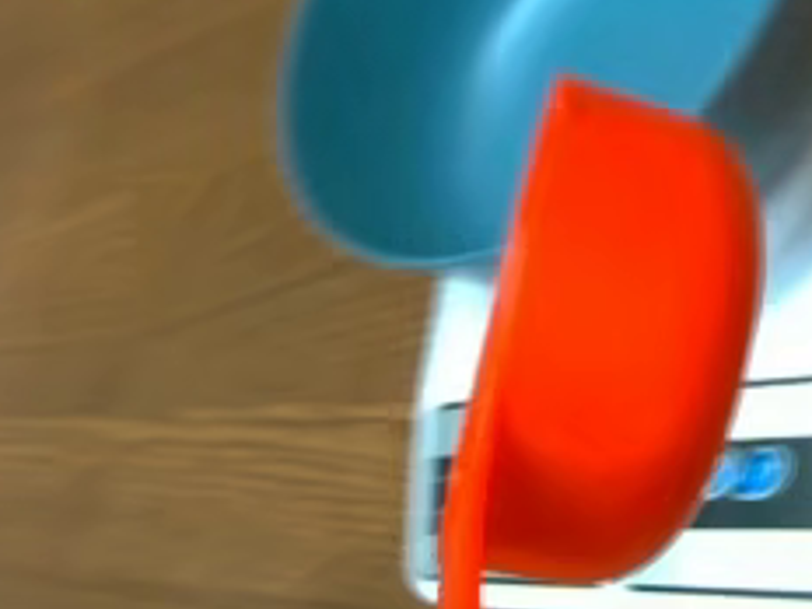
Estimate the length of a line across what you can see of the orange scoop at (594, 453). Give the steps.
Physical span ≈ 2.7 cm
Endpoints: (467, 423), (705, 480)
Span in pixels = √((705 - 467)² + (480 - 423)²) = 245 px
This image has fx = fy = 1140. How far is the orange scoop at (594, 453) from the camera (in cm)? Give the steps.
Distance = focal length · physical span / span in pixels = 1140 · 2.7 / 245 = 12.6 cm
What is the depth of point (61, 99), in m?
0.664
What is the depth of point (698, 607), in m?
0.297
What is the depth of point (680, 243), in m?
0.119
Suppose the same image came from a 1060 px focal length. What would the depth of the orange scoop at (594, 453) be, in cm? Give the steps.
Distance = focal length · physical span / span in pixels = 1060 · 2.7 / 245 = 11.7 cm
